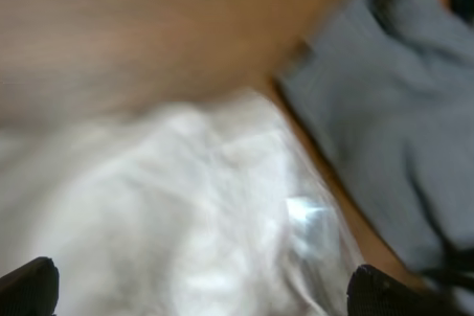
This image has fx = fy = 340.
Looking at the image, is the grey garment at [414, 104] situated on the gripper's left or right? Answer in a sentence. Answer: To bring the tool in line with the grey garment at [414, 104], nudge it right.
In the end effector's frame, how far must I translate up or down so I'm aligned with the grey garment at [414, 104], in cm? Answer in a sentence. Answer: In the gripper's own frame, the vertical correction needed to align with the grey garment at [414, 104] is 3.8 centimetres down.
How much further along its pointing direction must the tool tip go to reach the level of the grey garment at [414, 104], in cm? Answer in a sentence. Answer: In the gripper's forward direction, the gap from the tips to the grey garment at [414, 104] measures 28.4 centimetres.
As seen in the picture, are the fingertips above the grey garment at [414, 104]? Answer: No.
